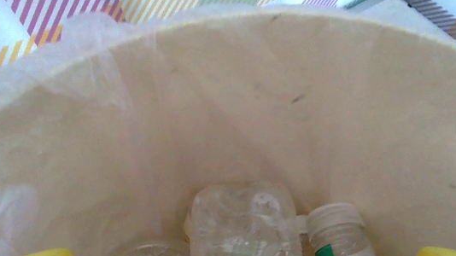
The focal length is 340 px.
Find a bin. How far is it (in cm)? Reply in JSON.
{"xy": [102, 131], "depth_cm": 13.6}
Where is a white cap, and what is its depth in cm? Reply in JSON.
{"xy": [329, 215], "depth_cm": 23.2}
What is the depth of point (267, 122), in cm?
18.4
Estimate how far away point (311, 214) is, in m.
0.239
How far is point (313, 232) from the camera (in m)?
0.230
